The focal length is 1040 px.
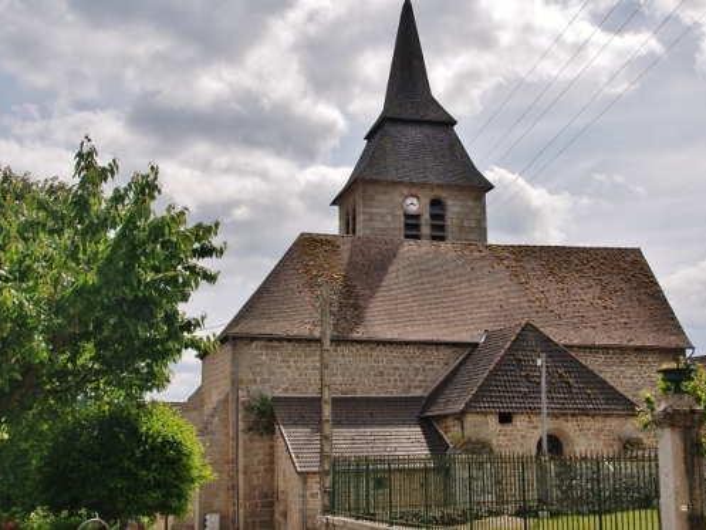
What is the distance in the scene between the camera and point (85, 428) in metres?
23.5

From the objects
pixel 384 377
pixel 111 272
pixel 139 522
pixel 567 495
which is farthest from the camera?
pixel 384 377

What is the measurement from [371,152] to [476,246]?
8.08m

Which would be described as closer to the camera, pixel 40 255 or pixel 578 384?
pixel 40 255

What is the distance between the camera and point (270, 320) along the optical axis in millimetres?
29146

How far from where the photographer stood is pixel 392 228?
38419mm

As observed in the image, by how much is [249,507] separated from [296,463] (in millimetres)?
3569

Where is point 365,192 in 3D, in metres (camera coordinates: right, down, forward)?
(0.48, -2.67, 38.35)

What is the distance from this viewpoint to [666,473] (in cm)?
1094

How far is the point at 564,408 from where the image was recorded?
1031 inches

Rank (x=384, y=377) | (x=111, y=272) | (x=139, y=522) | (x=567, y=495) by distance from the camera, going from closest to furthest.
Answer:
1. (x=567, y=495)
2. (x=111, y=272)
3. (x=139, y=522)
4. (x=384, y=377)

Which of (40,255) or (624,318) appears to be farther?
(624,318)

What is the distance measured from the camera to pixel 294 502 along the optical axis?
25053 millimetres

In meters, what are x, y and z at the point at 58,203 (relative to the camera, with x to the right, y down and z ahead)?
(-5.74, -1.20, 20.78)

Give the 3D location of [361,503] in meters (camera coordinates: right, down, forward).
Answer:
(0.16, 4.32, 18.88)

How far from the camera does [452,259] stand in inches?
1274

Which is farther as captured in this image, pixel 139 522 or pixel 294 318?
pixel 294 318

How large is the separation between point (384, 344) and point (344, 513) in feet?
34.8

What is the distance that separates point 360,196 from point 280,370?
11.5 meters

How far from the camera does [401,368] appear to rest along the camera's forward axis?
29.4 meters

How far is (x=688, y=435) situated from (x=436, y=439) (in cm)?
1610

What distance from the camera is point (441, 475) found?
1825cm

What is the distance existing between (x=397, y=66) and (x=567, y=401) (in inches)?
769
